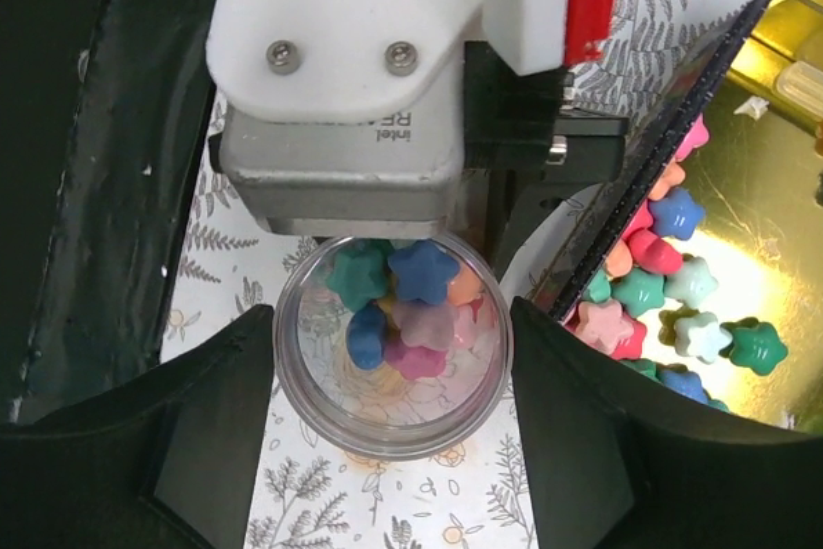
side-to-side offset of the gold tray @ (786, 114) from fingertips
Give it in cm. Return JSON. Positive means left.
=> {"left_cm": -17.4}
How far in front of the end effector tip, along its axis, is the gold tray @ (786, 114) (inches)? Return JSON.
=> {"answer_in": 4.7}
